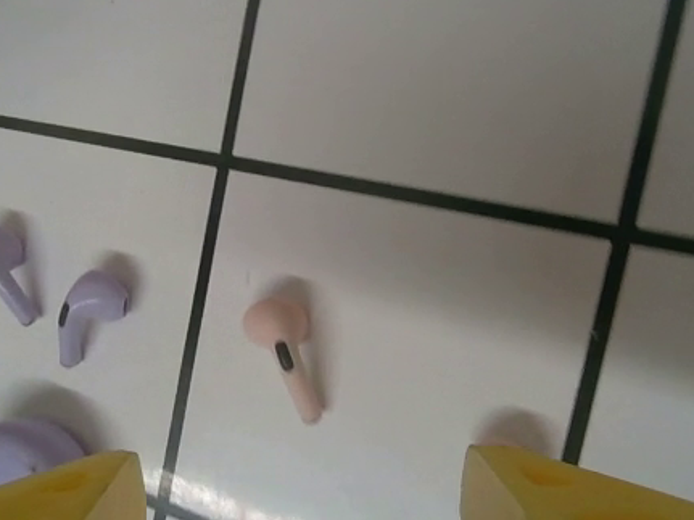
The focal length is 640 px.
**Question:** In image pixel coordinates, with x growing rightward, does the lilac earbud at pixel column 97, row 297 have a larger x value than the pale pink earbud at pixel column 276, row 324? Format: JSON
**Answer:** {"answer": "no"}

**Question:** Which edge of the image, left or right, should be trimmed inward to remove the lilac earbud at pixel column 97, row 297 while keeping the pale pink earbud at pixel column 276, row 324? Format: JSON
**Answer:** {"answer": "left"}

